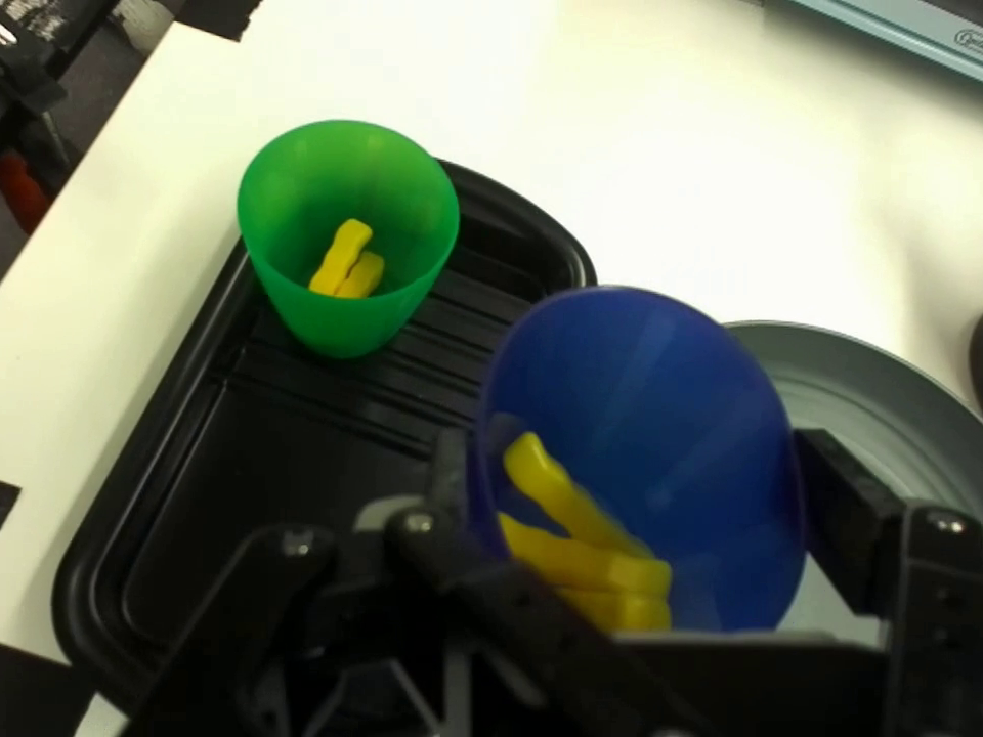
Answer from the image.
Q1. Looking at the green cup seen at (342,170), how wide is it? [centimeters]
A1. It's about 7.9cm across.

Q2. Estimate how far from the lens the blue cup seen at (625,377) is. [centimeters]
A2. I'd say 18.4cm.

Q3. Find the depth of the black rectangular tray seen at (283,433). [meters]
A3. That's 0.311m.

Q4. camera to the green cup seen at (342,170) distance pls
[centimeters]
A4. I'd estimate 29.7cm.

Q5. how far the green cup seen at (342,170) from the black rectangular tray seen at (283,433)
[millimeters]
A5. I get 110mm.

